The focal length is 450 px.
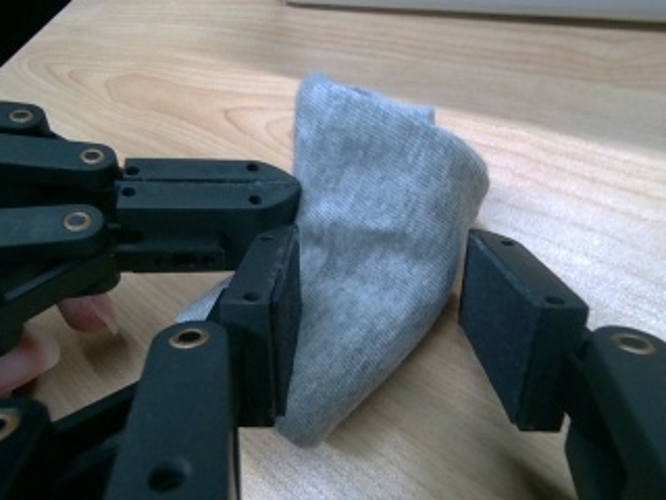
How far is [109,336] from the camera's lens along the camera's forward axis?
0.536ft

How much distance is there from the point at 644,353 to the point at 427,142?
50 mm

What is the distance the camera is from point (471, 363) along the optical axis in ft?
0.345

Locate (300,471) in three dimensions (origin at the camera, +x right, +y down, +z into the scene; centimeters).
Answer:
(-0.8, 5.4, 10.9)

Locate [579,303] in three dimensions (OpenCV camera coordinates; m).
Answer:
(0.037, 0.008, 0.066)

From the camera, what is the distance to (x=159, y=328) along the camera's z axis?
15.5 centimetres

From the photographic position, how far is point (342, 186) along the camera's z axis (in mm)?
92

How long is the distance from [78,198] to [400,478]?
0.097 m

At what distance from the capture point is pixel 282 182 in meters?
0.106

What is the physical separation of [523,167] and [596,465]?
0.088 metres

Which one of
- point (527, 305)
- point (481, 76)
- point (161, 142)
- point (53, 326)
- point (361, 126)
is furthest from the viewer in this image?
point (161, 142)

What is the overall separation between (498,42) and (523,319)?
0.412ft

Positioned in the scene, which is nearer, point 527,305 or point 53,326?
point 527,305

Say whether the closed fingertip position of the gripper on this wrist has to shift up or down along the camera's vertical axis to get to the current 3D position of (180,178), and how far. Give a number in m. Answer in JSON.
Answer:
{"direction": "up", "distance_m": 0.025}

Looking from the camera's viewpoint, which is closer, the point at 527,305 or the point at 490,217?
the point at 527,305

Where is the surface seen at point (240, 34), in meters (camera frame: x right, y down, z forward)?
(-0.049, -0.115, 0.242)

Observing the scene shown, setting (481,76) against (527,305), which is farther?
(481,76)

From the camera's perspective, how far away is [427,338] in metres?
0.112

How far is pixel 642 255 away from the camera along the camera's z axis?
0.102 meters

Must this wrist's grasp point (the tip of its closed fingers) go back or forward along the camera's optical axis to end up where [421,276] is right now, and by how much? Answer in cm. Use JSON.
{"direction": "back", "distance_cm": 2.3}

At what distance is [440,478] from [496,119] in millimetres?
104

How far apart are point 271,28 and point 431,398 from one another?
202mm

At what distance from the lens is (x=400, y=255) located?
90mm

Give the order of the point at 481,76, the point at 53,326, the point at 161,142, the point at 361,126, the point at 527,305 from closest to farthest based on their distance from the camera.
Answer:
the point at 527,305
the point at 361,126
the point at 481,76
the point at 53,326
the point at 161,142

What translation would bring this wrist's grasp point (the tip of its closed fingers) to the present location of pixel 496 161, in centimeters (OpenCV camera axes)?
(3.6, -3.5, 2.0)

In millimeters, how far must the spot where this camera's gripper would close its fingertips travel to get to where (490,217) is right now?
38

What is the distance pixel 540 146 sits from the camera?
12.8cm
